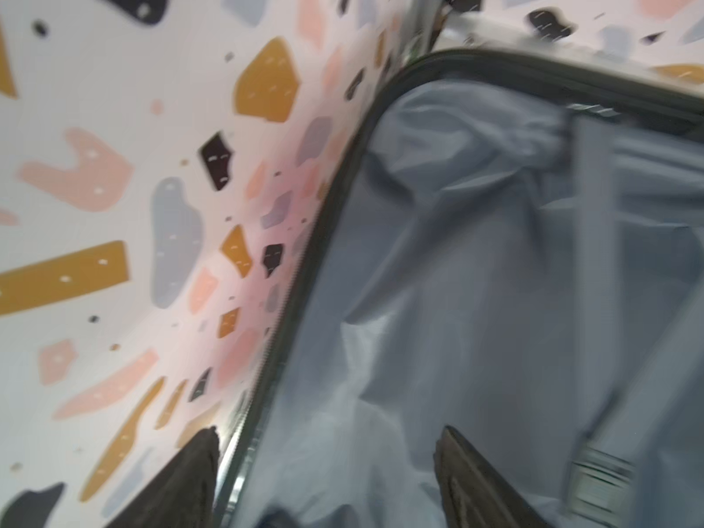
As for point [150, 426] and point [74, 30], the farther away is point [150, 426].
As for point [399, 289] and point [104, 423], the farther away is point [399, 289].
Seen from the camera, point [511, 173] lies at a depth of 27 cm.
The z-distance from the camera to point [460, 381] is 26 cm.
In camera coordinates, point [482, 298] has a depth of 27 cm.
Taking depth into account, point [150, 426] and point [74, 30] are 19 cm apart.
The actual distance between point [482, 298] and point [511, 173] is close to 11 cm.
